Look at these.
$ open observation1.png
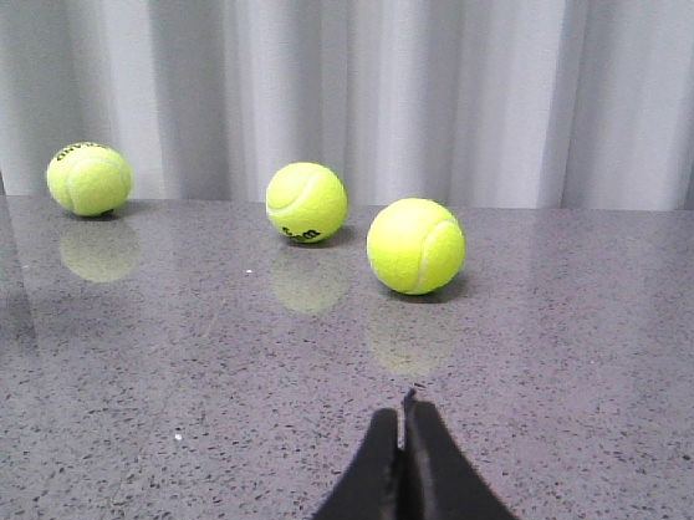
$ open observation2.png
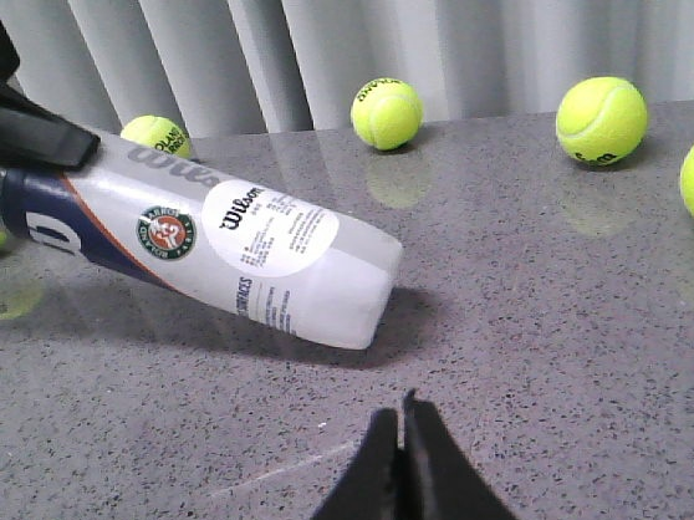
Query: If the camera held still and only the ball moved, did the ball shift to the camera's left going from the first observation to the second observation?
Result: No
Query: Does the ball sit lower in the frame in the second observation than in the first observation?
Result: No
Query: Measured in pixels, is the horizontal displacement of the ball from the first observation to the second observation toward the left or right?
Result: Right
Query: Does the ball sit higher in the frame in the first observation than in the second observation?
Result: No
